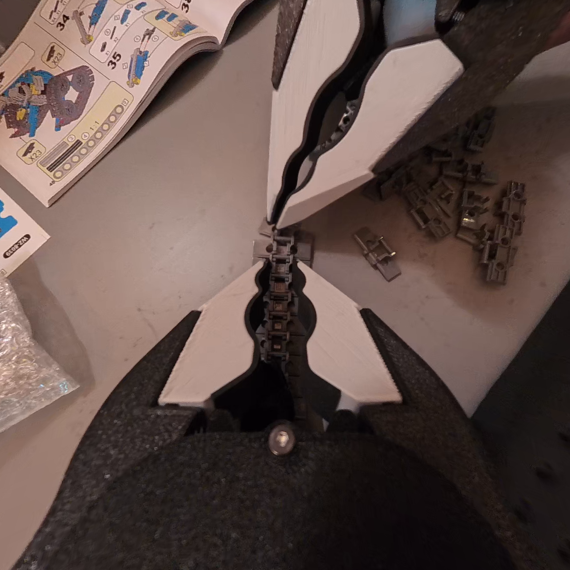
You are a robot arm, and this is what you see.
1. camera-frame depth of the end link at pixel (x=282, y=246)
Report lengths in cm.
That's 16 cm.
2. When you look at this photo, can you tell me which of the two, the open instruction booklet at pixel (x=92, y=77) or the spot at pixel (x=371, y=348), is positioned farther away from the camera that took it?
The open instruction booklet at pixel (x=92, y=77), I'd say.
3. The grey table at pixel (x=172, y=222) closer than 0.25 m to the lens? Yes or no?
yes
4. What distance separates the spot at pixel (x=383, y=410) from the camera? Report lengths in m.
Somewhere near 0.06 m.
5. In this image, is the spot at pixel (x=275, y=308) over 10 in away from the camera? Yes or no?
no
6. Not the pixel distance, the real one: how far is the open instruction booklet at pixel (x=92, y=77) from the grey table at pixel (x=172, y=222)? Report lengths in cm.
The distance is about 13 cm.
